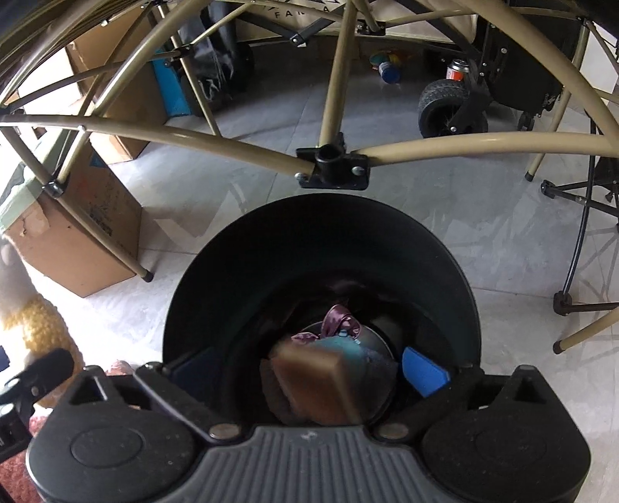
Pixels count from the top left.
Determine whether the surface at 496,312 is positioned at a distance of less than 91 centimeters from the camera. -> Yes
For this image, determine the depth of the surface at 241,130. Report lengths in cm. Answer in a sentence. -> The distance from the camera to the surface at 241,130 is 72.8 centimeters.
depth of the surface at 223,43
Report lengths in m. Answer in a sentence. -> Seen from the camera, the surface at 223,43 lies at a depth of 0.474 meters.
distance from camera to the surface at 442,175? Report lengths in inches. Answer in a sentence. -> The range from the camera to the surface at 442,175 is 22.2 inches.
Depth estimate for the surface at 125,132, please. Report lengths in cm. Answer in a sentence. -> From the lens, the surface at 125,132 is about 16.5 centimeters away.
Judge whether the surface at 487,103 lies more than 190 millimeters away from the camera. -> Yes
